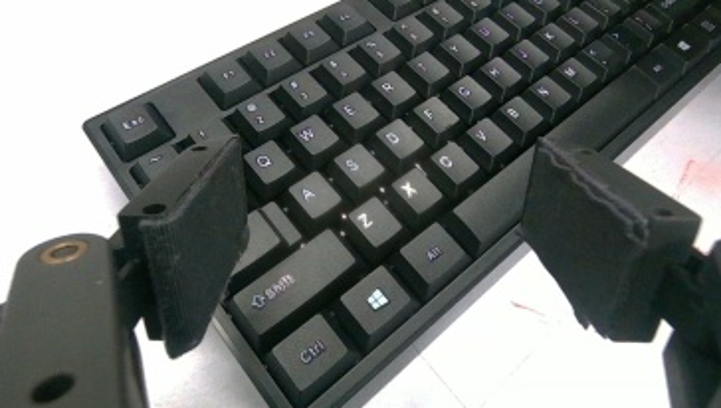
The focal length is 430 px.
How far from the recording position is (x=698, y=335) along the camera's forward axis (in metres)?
0.066

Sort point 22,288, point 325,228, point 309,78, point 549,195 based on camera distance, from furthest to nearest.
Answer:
point 309,78
point 325,228
point 549,195
point 22,288

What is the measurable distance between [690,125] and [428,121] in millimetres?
135

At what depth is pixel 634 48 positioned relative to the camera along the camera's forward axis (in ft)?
0.630

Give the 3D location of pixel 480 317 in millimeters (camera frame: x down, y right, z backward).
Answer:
(39, 41, -146)

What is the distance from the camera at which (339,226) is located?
0.460 ft

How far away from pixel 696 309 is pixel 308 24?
160mm

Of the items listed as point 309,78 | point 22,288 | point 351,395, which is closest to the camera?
point 22,288

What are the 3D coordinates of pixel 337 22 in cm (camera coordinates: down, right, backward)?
(-7.6, -1.0, -17.9)

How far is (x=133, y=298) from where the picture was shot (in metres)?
0.073

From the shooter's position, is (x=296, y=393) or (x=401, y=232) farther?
(x=401, y=232)

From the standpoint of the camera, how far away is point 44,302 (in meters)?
0.061

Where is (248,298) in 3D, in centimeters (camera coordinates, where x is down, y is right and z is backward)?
(2.7, -3.2, -12.3)

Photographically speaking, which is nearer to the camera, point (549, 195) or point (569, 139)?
point (549, 195)

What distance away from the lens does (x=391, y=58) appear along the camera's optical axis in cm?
17.2

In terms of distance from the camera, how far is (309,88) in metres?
0.161

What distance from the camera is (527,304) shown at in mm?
150

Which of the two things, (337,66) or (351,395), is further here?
(337,66)

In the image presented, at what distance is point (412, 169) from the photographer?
14.9cm

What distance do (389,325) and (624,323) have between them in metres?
0.063

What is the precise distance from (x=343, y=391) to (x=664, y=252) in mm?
83

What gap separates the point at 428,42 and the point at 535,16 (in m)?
0.058
